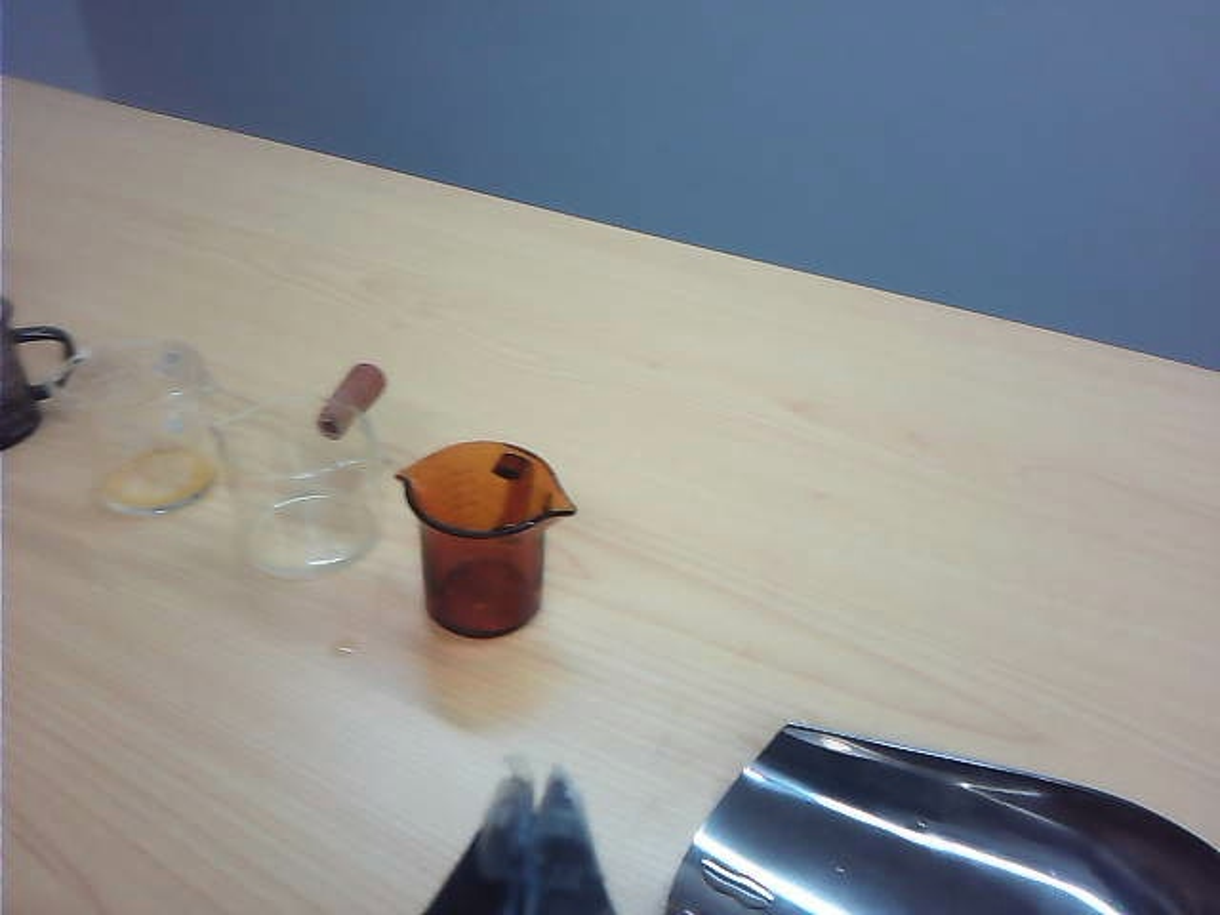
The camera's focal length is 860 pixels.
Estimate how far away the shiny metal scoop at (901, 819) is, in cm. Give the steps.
Actual span ≈ 14.0 cm
Edge pixels: (708, 819), (1167, 819)
Apparent span = 1167 − 708 = 459 px
Depth = focal length × actual span ÷ apparent span = 860 × 14.0 ÷ 459 = 26.2 cm
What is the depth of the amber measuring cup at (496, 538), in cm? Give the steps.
Actual span ≈ 7.8 cm
Edge pixels: (475, 443), (517, 627)
Apparent span = √((517 − 475)² + (627 − 443)²) = 189 px
Depth = focal length × actual span ÷ apparent span = 860 × 7.8 ÷ 189 = 35.5 cm
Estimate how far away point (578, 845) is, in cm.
28.9
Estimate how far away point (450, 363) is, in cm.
52.4
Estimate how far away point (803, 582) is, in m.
0.40
